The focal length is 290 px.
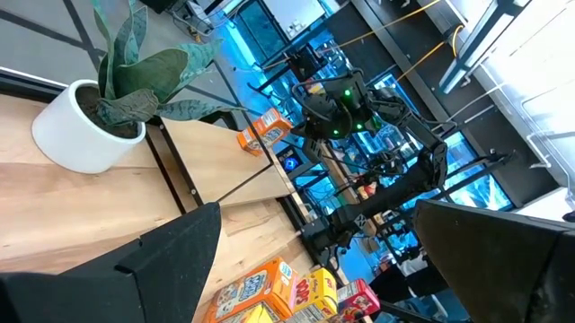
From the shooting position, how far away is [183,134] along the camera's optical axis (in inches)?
20.63

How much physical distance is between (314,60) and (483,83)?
1.92m

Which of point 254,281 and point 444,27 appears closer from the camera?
point 254,281

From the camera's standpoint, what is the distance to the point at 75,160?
343mm

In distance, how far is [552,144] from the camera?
10.116 ft

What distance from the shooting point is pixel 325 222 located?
0.88 metres

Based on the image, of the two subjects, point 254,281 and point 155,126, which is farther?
point 155,126

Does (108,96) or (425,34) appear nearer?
(108,96)

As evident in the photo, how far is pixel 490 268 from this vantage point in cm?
7.1

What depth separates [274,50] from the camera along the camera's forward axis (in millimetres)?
3508

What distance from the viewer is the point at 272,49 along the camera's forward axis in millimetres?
3510

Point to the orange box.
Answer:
[263, 133]

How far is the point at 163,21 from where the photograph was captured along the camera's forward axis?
8.661 ft

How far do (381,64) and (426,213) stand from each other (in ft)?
11.94

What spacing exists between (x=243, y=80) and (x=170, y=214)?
3314 mm

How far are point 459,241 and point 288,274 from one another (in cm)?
34.7

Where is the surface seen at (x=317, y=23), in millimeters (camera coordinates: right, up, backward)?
(322, 1656, -3422)

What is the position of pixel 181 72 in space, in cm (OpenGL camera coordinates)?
(-9.6, 8.1, -25.7)
